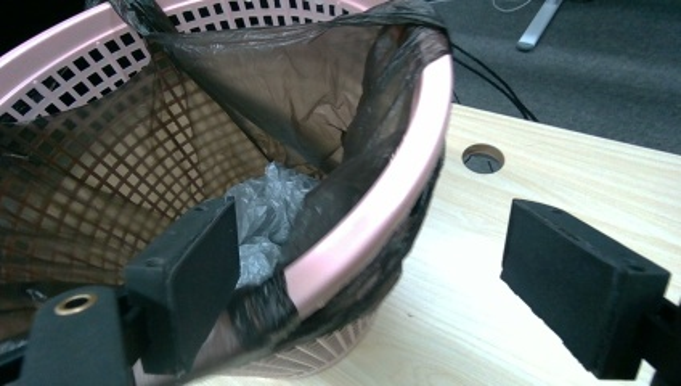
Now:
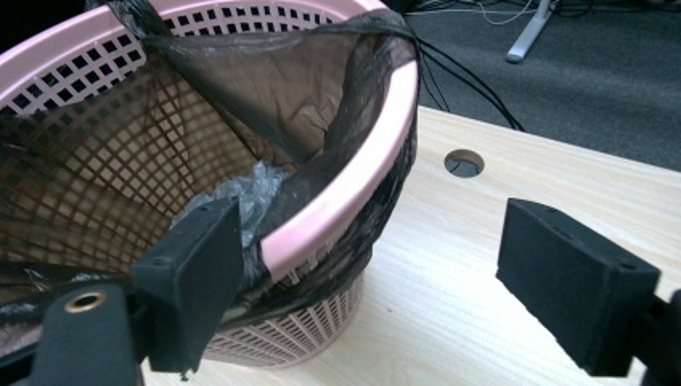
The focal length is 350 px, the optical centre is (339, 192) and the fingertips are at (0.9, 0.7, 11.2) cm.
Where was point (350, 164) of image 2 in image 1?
[384, 175]
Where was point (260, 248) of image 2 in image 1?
[284, 279]
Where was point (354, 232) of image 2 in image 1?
[385, 247]
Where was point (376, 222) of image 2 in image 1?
[407, 235]
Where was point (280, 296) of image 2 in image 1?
[306, 323]
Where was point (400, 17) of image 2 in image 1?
[428, 5]
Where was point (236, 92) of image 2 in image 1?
[247, 91]
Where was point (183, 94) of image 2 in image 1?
[191, 94]
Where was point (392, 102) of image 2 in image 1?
[426, 101]
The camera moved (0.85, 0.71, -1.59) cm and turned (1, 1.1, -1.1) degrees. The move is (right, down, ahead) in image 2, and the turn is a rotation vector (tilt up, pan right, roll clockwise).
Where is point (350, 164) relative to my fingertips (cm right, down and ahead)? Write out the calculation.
In image 1: (384, 175)
Lens distortion: small
With the camera's turn undone = (384, 175) rotated by (-1, -1.1, 1.1) degrees = (377, 182)
Parallax in x = 377 − 350 = 27 px
Pixels from centre = 377 − 339 = 38 px
Depth = (focal length × move right − pixels from centre × move ahead) / parallax = (350 × 0.85 − 38 × (-1.59)) / 27 = (297.5 − (-60.42)) / 27 = 357.92 / 27 = 13.3 cm
Right of the camera = (x − centre x) × depth / focal length = (350 − 339) × 13.3 / 350 = 0.4 cm
Down from the camera = (y − centre y) × depth / focal length = (164 − 192) × 13.3 / 350 = -1.1 cm
From the fingertips = (right, down, depth) − fingertips = (0.4, -1.1, 13.3) − (0.9, 0.7, 11.2) = (-0.5, -1.8, 2.1) cm
Would the fingertips close on that exact spot? no
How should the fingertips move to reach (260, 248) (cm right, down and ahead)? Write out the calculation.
In image 1: (284, 279)
Lens distortion: small
With the camera's turn undone = (284, 279) rotated by (-1, -1.1, 1.1) degrees = (275, 285)
Parallax in y = 285 − 248 = 37 px
Pixels from centre = 285 − 192 = 93 px
Depth = (focal length × move down − pixels from centre × move ahead) / parallax = (350 × 0.71 − 93 × (-1.59)) / 37 = (248.5 − (-147.87)) / 37 = 396.37 / 37 = 10.7 cm
Right of the camera = (x − centre x) × depth / focal length = (260 − 339) × 10.7 / 350 = -2.4 cm
Down from the camera = (y − centre y) × depth / focal length = (248 − 192) × 10.7 / 350 = 1.7 cm
From the fingertips = (right, down, depth) − fingertips = (-2.4, 1.7, 10.7) − (0.9, 0.7, 11.2) = (-3.3, 1.0, -0.5) cm
Would the fingertips close on that exact spot? maybe
